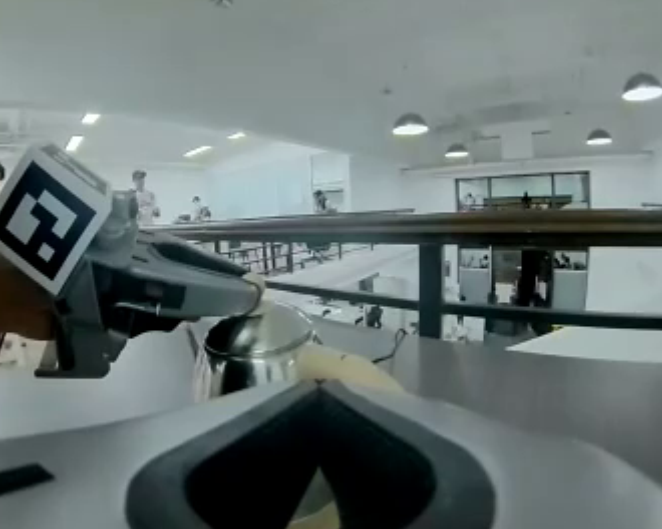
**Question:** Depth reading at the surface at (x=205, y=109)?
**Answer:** 3.25 m

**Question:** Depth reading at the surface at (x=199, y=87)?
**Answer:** 3.02 m

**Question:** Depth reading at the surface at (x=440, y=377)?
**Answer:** 0.51 m

